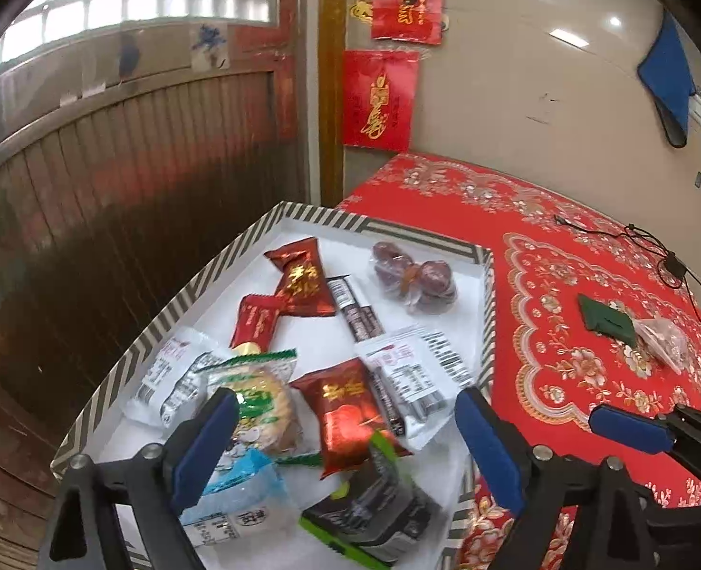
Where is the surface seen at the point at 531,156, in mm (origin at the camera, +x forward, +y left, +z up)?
(547, -427, 314)

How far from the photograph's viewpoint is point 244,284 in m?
0.257

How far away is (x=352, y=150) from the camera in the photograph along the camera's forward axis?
2.332ft

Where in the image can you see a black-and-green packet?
(374, 510)

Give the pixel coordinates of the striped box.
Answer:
[170,310]

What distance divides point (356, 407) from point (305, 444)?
3.9 cm

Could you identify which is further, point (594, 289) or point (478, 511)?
point (594, 289)

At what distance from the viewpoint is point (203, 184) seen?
0.390 m

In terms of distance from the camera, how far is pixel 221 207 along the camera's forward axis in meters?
0.444

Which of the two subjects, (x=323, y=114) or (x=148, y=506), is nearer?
(x=148, y=506)

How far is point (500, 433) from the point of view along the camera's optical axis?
74mm

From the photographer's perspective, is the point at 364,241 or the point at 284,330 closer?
the point at 284,330

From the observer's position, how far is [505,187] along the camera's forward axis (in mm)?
513

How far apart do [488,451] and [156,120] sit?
0.436 m

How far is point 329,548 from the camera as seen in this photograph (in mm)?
106

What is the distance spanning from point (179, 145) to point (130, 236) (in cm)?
14.1

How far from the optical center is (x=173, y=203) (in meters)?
0.345

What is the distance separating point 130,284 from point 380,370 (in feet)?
1.115

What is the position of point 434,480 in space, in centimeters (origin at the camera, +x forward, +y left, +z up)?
(13.7, -5.0, -11.2)
